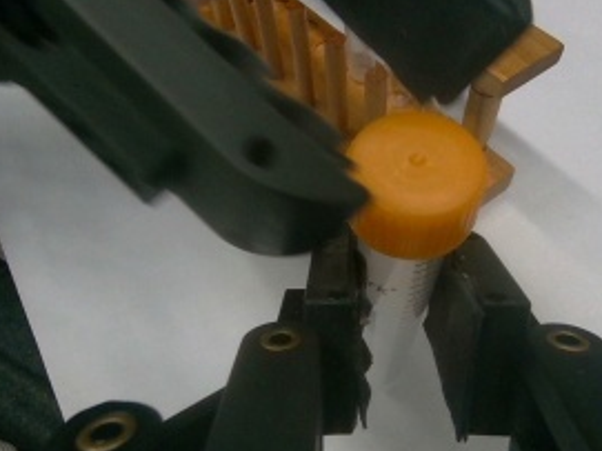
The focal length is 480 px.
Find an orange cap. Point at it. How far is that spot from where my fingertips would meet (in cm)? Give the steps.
Where the fingertips would meet: at (386, 267), depth ≈ 11.2 cm
Orange cap: at (416, 154), depth ≈ 5.7 cm
Forward = object depth − fingertip depth = 5.7 − 11.2 = -5.5 cm
Right of the fingertips ≈ -0.1 cm
Down from the fingertips ≈ -1.7 cm
Distance = √(forward² + right² + down²) = √((-5.5)² + (-0.1)² + (-1.7)²) = 5.8 cm
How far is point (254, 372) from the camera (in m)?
0.063
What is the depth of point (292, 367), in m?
0.064
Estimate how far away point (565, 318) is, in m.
0.213
